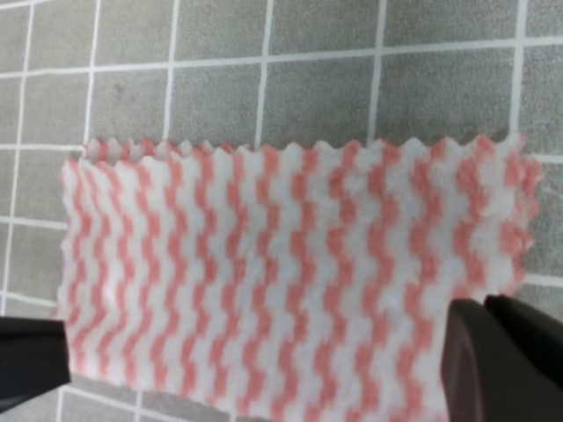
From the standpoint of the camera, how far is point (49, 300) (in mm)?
265

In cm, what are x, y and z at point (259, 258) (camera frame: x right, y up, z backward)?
(-0.5, -1.3, -21.3)

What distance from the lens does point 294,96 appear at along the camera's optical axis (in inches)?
8.39

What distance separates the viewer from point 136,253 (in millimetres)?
240

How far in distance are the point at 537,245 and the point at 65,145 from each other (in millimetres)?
214

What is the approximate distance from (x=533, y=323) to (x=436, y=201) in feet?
0.308

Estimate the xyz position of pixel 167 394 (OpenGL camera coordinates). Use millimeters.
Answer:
(-45, -72, -231)

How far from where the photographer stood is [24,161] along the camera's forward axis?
27.8 centimetres

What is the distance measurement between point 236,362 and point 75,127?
0.468 ft

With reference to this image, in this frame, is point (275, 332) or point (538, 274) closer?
point (538, 274)

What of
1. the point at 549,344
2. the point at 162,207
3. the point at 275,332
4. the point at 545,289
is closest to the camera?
the point at 549,344

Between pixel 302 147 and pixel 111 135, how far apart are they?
9.8 cm

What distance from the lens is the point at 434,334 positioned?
0.178m

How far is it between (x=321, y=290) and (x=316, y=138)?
5.9 cm

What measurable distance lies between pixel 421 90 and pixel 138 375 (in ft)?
0.519

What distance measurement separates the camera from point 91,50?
0.261 meters

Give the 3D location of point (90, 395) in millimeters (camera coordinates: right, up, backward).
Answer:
(-84, -78, -249)

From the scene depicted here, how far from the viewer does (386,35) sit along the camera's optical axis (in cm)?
19.8

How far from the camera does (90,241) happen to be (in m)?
0.254

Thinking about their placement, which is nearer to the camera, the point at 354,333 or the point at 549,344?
the point at 549,344

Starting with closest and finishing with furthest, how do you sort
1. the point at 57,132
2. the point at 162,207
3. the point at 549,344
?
1. the point at 549,344
2. the point at 162,207
3. the point at 57,132

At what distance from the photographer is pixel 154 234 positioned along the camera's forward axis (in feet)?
0.775
